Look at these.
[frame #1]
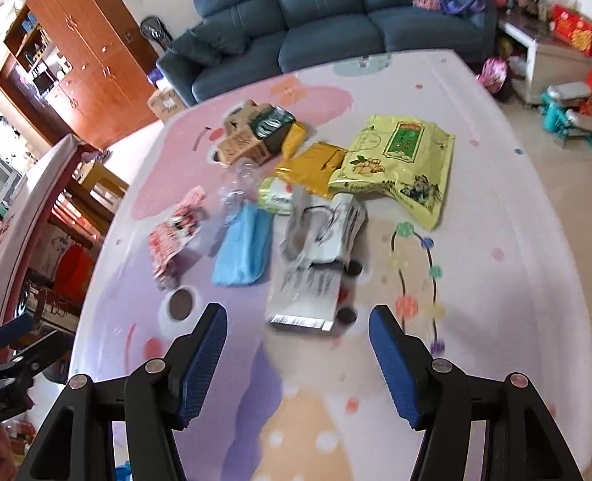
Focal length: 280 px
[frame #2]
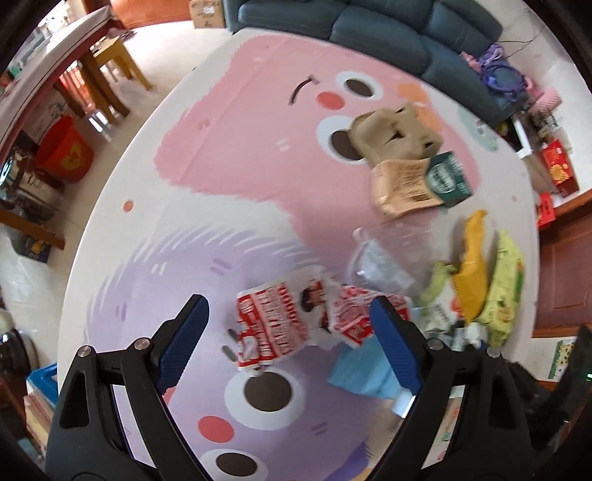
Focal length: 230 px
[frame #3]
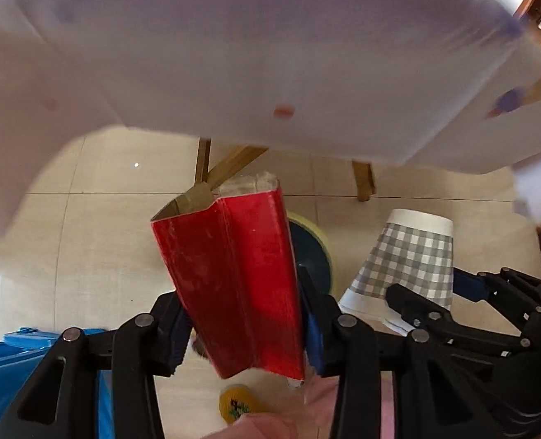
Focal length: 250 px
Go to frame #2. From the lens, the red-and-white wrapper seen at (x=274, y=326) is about fourteen centimetres away.
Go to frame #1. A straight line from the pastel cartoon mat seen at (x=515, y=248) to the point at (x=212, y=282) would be thirty-three centimetres long.
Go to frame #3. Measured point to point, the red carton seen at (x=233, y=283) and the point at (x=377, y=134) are sixteen centimetres apart.
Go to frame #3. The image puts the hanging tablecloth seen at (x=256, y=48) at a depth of eleven centimetres.
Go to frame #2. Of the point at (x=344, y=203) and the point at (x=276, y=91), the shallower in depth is the point at (x=344, y=203).
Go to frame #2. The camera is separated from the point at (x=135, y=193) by nineteen centimetres.
